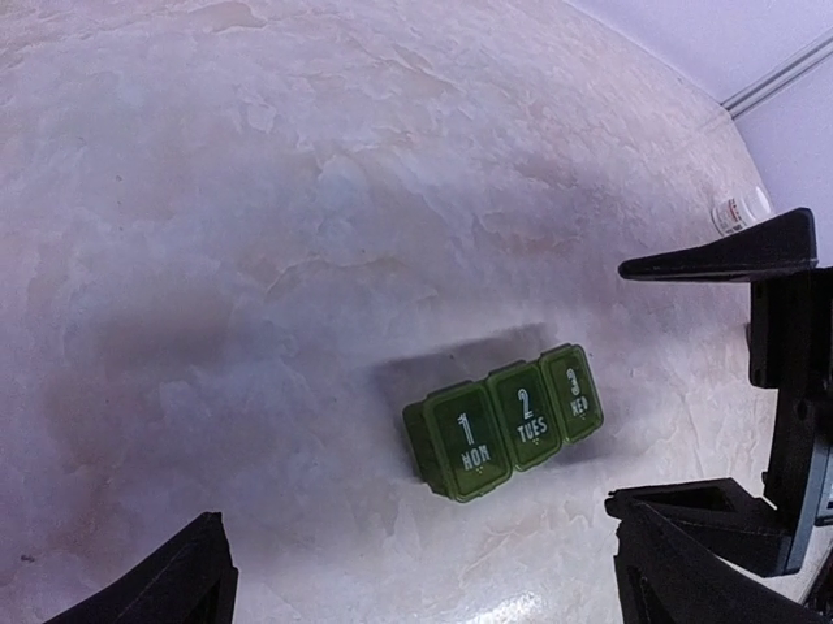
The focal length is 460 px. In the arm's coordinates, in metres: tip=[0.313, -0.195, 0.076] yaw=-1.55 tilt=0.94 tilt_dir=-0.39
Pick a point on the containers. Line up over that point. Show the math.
Containers: pixel (510, 419)
Where the gripper would land: (329, 519)
Offset right in the picture ~ 0.063 m
Offset up in the picture ~ 0.037 m
Picture right, in the arm's axes = (cos(yaw), sin(yaw)) = (cos(-1.55), sin(-1.55)) = (0.021, -1.000)
Picture up, in the arm's axes = (-sin(yaw), cos(yaw)) = (1.000, 0.021)
Move = offset right * picture right + offset up * picture up = 0.063 * (0.021, -1.000) + 0.037 * (1.000, 0.021) = (0.038, -0.062) m
New position = tip + move = (0.313, -0.195) + (0.038, -0.062) = (0.351, -0.257) m
Length of the move = sqrt(0.038**2 + (-0.062)**2) = 0.073 m
Already lined up (within 0.02 m)? 0.073 >= 0.02, so no
